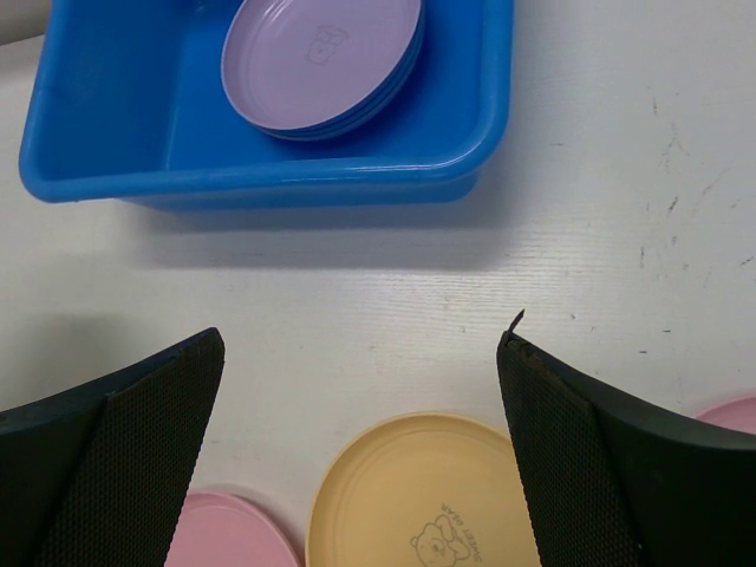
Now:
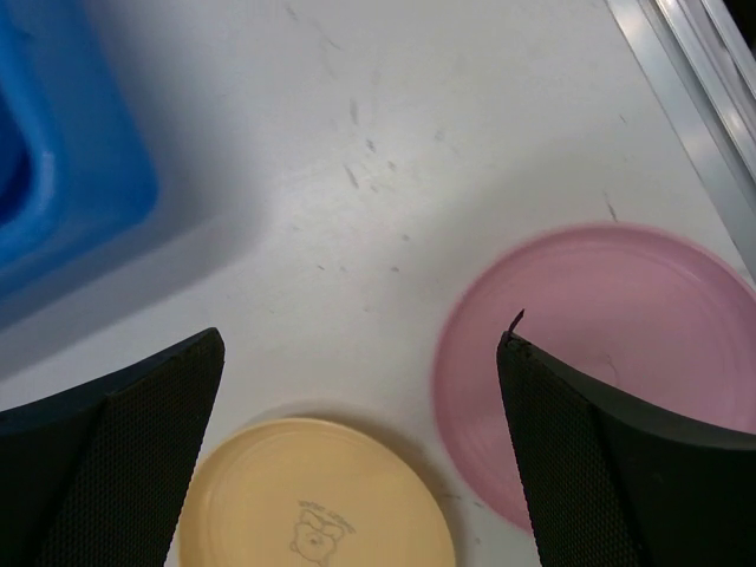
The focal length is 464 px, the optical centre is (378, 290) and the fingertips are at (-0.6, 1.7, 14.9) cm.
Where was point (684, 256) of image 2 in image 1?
out of view
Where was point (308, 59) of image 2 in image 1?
[651, 148]
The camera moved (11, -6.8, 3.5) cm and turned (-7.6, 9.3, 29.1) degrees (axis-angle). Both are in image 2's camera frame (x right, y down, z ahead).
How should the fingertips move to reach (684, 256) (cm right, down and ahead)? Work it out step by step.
In image 1: out of view, so can't triangulate
Depth ≈ 26.5 cm
Right of the camera ≈ 17.7 cm
Down from the camera ≈ -2.0 cm
Offset = (right, down, depth) − fingertips = (17.7, -2.0, 26.5) − (-0.6, 1.7, 14.9) = (18.3, -3.7, 11.6) cm
Would the fingertips close on that exact spot? no
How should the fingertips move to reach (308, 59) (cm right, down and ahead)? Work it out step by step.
In image 1: (651, 148)
Lens distortion: small
With the camera's turn undone = (651, 148) rotated by (7.6, -9.3, -29.1) degrees = (459, -8)
Shift in x = 459 − 308 = 151 px
Pixels from centre = 459 − 378 = 81 px
Depth = (focal length × move right − pixels from centre × move ahead) ÷ shift = (464 × 11 − 81 × 3.5) ÷ 151 = (5104 − 283.5) ÷ 151 = 4820.5 ÷ 151 = 31.9 cm
Right of the camera = (x − centre x) × depth ÷ focal length = (308 − 378) × 31.9 ÷ 464 = -4.8 cm
Down from the camera = (y − centre y) × depth ÷ focal length = (59 − 290) × 31.9 ÷ 464 = -15.9 cm
Offset = (right, down, depth) − fingertips = (-4.8, -15.9, 31.9) − (-0.6, 1.7, 14.9) = (-4.2, -17.6, 17.0) cm
Would the fingertips close on that exact spot? no
